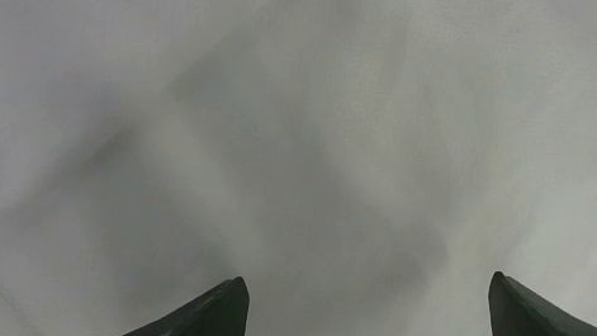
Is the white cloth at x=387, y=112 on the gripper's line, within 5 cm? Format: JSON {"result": true}
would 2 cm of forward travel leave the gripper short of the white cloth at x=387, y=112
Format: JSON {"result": true}
